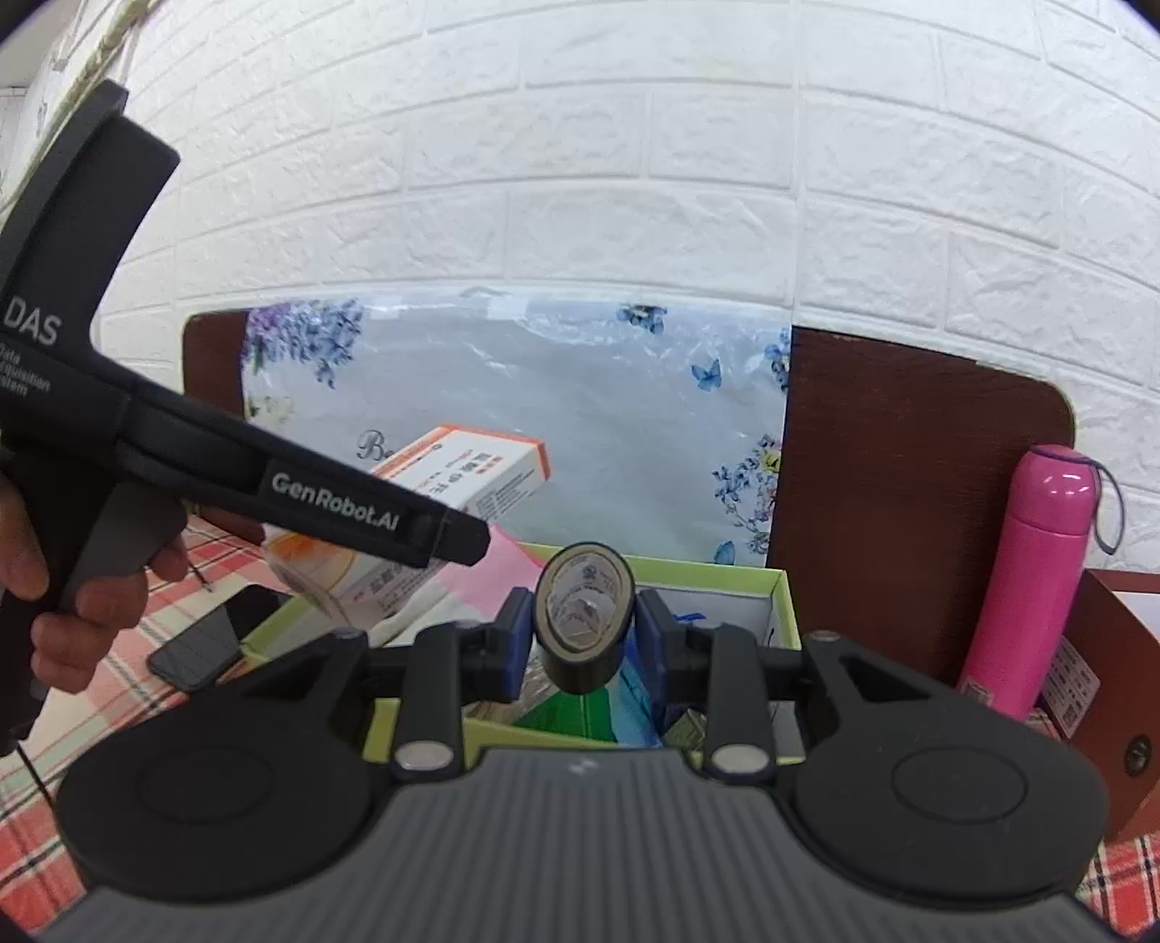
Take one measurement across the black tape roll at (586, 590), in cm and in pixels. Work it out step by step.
Physical size ≈ 4.0 cm
Edge pixels: (580, 694), (587, 542)
Apparent size = √((587 - 580)² + (694 - 542)²) = 152 px
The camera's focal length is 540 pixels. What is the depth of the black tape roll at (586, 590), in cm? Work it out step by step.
Depth = focal length · physical size / apparent size = 540 · 4.0 / 152 = 14.2 cm
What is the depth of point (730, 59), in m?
0.275
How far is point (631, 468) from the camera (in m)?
0.351
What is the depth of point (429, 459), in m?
0.235
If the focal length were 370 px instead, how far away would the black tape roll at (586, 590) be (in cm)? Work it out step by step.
Depth = focal length · physical size / apparent size = 370 · 4.0 / 152 = 9.7 cm
